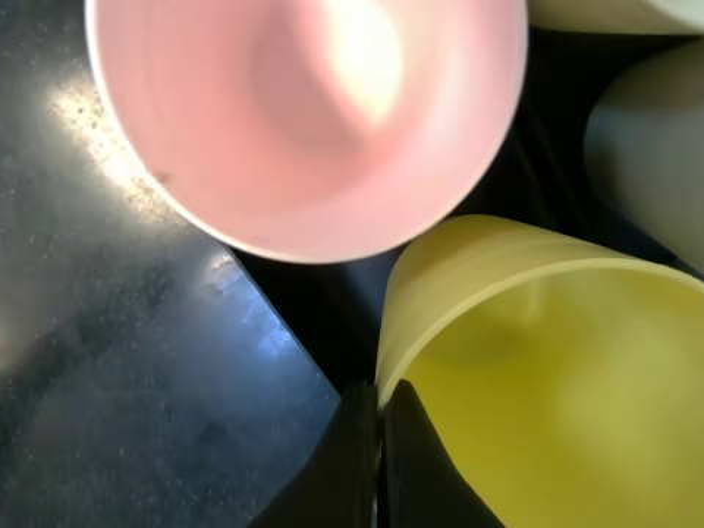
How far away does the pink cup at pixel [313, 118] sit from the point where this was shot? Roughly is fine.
Close to 0.15 m.
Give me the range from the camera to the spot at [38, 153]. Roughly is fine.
The camera is 0.17 m from the spot at [38, 153].
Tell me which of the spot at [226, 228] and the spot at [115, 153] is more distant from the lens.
Probably the spot at [115, 153].
